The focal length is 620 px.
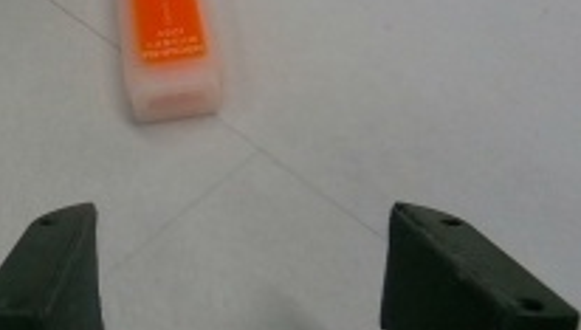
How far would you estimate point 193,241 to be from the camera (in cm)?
14.4

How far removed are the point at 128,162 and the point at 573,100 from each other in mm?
118

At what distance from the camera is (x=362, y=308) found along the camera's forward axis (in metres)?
0.135

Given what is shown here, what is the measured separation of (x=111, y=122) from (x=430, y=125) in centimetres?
8.5

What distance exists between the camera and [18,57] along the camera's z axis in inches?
7.17

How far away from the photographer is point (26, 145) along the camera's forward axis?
0.161 metres

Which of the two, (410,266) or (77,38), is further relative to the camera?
(77,38)

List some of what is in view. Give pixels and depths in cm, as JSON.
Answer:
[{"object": "orange highlighter", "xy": [162, 12], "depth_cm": 17.0}]

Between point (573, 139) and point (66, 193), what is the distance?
0.129 meters

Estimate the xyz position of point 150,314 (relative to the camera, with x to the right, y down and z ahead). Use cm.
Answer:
(-3.1, 3.3, 13.2)

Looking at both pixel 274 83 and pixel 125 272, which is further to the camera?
pixel 274 83

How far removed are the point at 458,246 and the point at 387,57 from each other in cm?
10.9

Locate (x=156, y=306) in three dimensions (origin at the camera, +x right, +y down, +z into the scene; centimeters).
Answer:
(-3.0, 3.2, 13.3)

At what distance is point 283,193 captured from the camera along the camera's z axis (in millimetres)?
154

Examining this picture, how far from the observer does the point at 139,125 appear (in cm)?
16.6

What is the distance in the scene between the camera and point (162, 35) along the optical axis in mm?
165

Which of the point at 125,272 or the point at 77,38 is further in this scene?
the point at 77,38

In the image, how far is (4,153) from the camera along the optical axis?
158 mm
